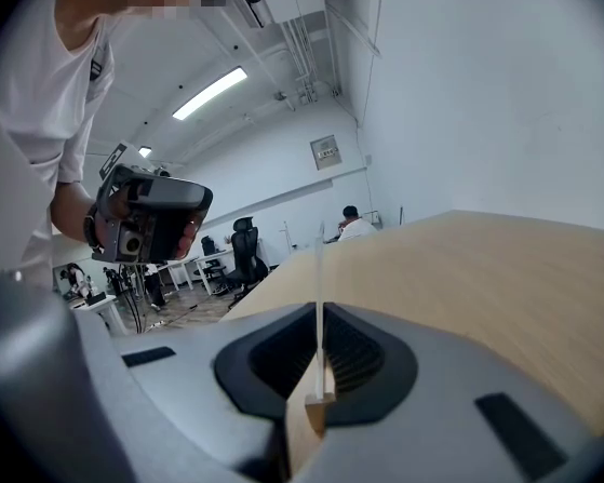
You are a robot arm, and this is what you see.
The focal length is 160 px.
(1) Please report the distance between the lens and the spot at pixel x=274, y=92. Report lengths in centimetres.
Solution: 215.1 cm
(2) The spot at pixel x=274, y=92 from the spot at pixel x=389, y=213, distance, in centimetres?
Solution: 278.4 cm
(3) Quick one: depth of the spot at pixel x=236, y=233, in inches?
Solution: 75.8 in
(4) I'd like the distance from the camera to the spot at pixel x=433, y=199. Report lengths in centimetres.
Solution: 87.8 cm
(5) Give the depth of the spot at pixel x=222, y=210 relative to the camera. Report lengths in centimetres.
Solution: 339.1 cm
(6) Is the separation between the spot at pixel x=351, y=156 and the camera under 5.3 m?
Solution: yes
